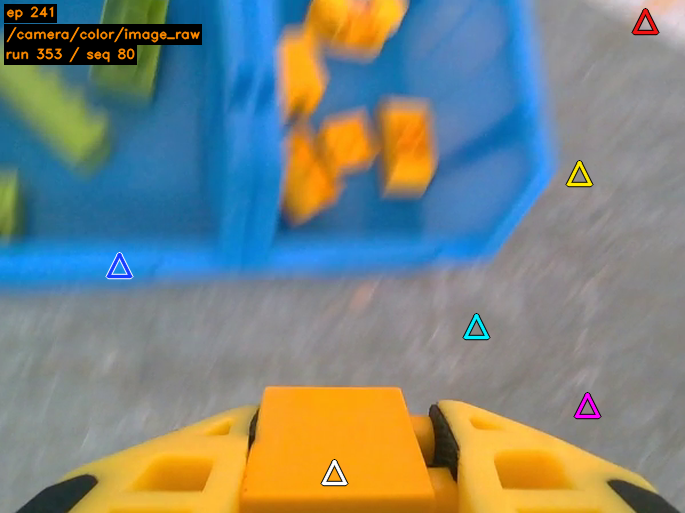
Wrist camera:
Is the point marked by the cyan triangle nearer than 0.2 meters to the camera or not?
No
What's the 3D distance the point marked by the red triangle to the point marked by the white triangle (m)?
Approximately 0.580 meters
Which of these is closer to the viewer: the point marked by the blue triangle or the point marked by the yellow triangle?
The point marked by the blue triangle
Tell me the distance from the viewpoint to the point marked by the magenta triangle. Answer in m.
Approximately 0.358 meters
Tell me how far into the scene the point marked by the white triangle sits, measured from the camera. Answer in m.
Approximately 0.065 meters
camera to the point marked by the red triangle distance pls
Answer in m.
Approximately 0.466 meters
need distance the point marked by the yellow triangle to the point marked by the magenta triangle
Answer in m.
Approximately 0.198 meters
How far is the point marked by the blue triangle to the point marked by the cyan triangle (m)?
Approximately 0.244 meters
